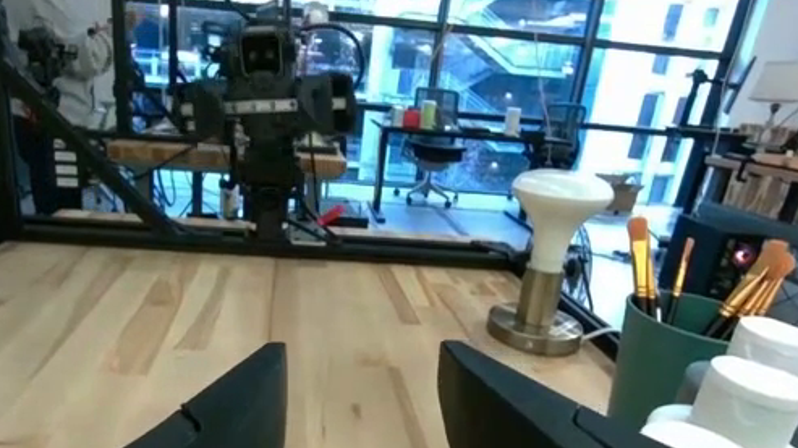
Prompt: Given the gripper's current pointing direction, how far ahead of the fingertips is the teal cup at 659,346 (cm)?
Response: 19.0 cm

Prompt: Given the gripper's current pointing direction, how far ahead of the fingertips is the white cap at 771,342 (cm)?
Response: 8.6 cm

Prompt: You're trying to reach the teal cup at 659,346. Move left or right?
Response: right

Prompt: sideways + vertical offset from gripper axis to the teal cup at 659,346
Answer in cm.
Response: right 19.3 cm, down 9.4 cm

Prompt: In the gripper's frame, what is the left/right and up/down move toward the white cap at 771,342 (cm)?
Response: right 16.3 cm, down 3.7 cm

